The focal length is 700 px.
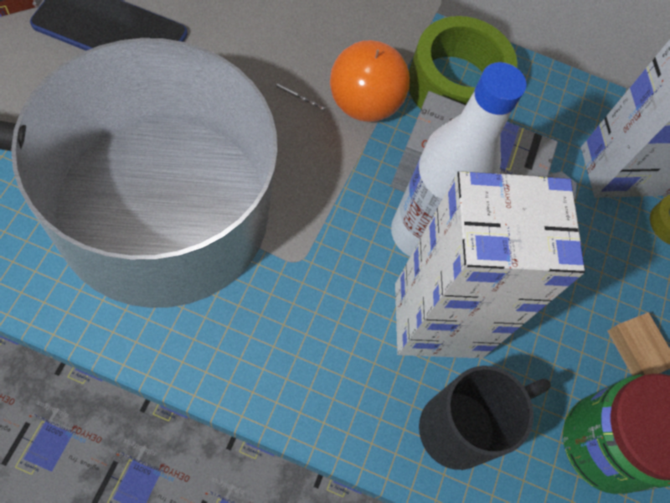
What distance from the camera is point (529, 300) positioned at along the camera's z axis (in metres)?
0.484

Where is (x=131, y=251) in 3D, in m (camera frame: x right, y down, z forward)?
(-0.181, 0.000, 0.619)

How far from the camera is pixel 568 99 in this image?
75.5 cm

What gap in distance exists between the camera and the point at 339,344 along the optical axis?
0.613 metres

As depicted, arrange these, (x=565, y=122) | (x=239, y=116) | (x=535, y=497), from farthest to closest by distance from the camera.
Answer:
(x=565, y=122)
(x=239, y=116)
(x=535, y=497)

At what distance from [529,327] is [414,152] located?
193 millimetres

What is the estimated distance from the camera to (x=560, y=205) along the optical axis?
453 millimetres

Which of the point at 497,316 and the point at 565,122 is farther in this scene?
the point at 565,122

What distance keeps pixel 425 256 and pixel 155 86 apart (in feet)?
0.969

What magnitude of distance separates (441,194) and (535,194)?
0.104m

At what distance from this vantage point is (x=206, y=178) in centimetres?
65.8

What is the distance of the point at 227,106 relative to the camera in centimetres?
62.9

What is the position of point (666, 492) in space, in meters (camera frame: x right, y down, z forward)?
(0.283, 0.206, 0.595)

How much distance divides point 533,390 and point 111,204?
39.9 centimetres

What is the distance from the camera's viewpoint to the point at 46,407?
4.669ft

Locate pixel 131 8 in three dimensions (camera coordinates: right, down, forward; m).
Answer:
(-0.211, -0.251, 0.722)

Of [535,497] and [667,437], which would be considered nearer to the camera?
[667,437]

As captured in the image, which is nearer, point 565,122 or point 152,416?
point 565,122

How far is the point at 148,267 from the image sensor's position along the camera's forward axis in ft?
1.697

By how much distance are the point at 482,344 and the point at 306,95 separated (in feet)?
1.022

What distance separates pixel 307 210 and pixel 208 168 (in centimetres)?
10.2

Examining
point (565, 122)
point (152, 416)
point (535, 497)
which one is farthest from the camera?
point (152, 416)

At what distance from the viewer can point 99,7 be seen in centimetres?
71.8
